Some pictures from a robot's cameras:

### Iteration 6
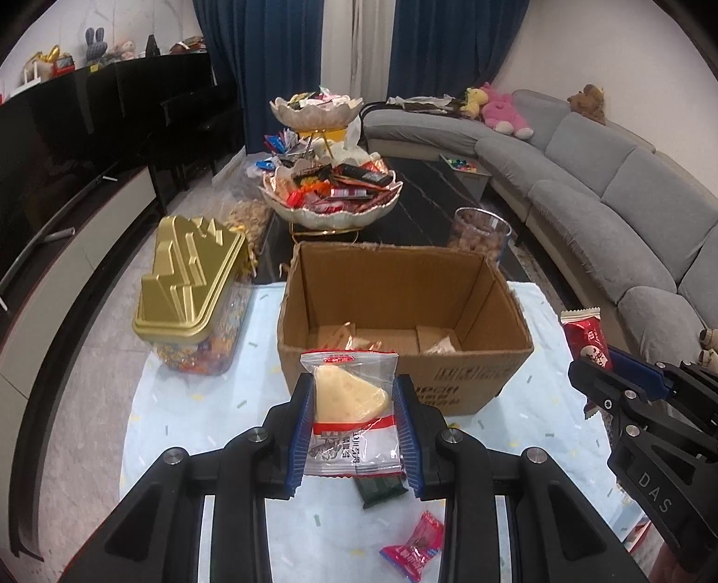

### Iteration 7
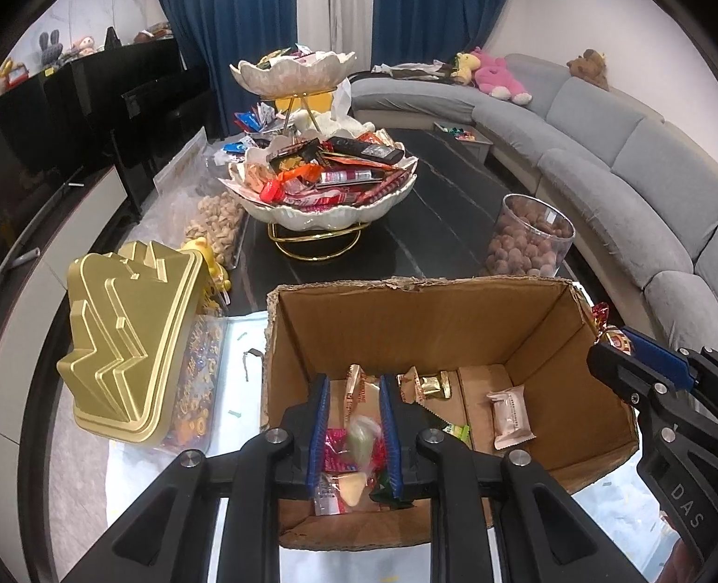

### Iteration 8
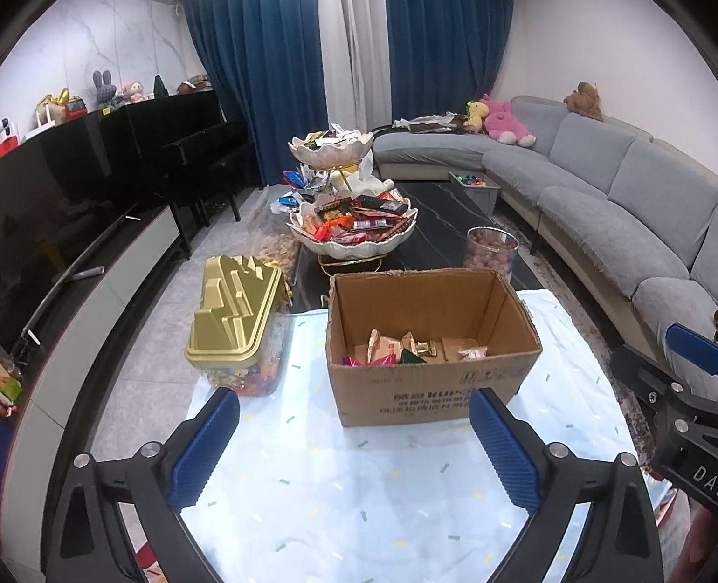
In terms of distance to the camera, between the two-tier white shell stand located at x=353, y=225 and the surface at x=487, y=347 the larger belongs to the two-tier white shell stand located at x=353, y=225.
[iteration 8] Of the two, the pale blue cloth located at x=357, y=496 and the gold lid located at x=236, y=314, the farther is the gold lid.
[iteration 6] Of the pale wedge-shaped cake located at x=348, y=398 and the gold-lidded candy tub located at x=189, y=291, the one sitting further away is the gold-lidded candy tub.
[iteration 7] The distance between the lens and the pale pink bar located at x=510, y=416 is 22.4 cm.
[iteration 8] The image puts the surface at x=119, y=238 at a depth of 109.5 cm.
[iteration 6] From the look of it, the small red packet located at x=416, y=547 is 19.5 cm from the camera.
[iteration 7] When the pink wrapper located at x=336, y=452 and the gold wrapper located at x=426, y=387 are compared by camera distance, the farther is the gold wrapper.
